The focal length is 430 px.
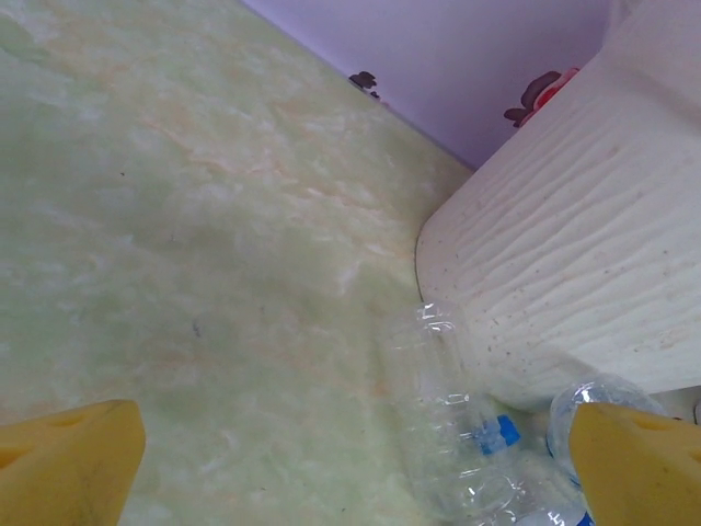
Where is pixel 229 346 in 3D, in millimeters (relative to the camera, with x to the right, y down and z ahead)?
(-73, 51, 259)

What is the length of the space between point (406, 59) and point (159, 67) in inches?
10.80

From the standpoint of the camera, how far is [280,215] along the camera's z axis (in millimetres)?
331

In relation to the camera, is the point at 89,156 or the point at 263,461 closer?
the point at 263,461

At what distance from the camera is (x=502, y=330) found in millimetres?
312

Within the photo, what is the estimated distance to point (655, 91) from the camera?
0.715 ft

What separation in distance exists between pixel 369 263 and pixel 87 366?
21.3cm

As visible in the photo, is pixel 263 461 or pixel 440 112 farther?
pixel 440 112

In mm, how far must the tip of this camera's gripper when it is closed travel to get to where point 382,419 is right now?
212

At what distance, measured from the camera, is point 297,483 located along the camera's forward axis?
0.241m

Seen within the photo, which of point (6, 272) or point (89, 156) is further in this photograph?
point (89, 156)

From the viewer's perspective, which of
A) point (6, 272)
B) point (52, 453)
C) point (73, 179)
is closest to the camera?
point (52, 453)

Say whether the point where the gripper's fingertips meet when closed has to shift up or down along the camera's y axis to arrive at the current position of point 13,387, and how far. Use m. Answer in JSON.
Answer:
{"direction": "down", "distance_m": 0.027}

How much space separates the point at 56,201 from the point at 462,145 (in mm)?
449

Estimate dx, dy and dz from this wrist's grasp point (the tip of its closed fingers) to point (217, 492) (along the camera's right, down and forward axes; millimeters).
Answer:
(-69, 87, 123)

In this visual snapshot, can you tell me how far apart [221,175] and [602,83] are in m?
0.257

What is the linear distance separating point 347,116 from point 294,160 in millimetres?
109

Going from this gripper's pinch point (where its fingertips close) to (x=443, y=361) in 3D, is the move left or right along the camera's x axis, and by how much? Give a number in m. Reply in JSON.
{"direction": "right", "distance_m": 0.058}

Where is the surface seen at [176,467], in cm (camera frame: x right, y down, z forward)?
(-8.7, 10.2, 21.4)

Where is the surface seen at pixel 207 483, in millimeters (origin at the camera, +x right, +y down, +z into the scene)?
(-73, 112, 217)

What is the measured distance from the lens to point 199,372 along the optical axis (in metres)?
0.242

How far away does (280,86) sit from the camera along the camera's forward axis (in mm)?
410

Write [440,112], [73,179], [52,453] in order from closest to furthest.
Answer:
[52,453]
[73,179]
[440,112]

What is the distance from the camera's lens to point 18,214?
0.755 feet

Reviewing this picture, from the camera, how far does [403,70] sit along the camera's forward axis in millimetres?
499

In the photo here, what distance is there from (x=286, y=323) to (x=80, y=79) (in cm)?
22.0

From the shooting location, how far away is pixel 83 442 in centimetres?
7.8
